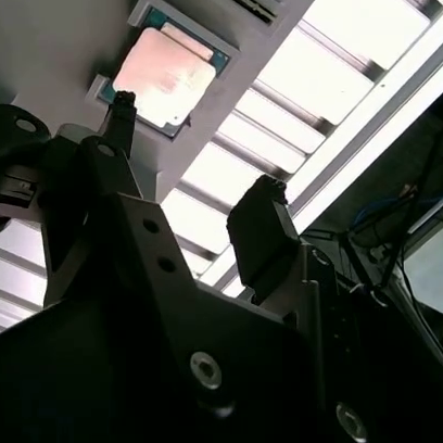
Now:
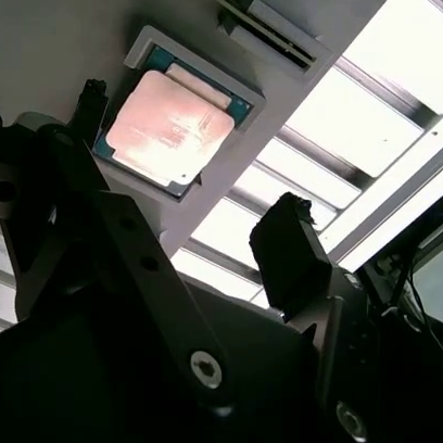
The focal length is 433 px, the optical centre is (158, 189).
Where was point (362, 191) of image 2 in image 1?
[326, 137]
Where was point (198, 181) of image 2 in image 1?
[187, 123]
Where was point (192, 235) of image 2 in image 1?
[183, 177]
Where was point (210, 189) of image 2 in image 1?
[197, 133]
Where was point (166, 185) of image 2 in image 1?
[162, 126]
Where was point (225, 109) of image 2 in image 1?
[208, 60]
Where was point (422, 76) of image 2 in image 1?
[370, 37]
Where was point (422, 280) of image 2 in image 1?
[413, 267]
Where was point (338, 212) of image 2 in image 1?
[306, 156]
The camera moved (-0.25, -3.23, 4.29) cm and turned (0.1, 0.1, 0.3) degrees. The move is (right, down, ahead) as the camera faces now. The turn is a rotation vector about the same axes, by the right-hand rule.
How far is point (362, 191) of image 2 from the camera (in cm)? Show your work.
Same point in image 1: (326, 137)
Lens distortion: small
With the camera's turn undone = (326, 137) rotated by (-0.1, -0.1, -0.3) degrees = (325, 137)
Shift in y = 137 - 191 = -54 px
Pixels from centre = 137 - 189 = -52 px
Depth = (focal length × move down - pixels from centre × move ahead) / shift = (433 × (-3.23) - (-52) × 4.29) / (-54) = (-1398.59 - (-223.08)) / (-54) = -1175.51 / (-54) = 21.8 cm
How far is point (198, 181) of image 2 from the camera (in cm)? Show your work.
Same point in image 1: (187, 123)
Lens distortion: small
With the camera's turn undone = (187, 123) rotated by (-0.1, -0.1, -0.3) degrees = (186, 124)
Shift in y = 124 - 181 = -57 px
Pixels from centre = 124 - 189 = -65 px
Depth = (focal length × move down - pixels from centre × move ahead) / shift = (433 × (-3.23) - (-65) × 4.29) / (-57) = (-1398.59 - (-278.85)) / (-57) = -1119.74 / (-57) = 19.6 cm
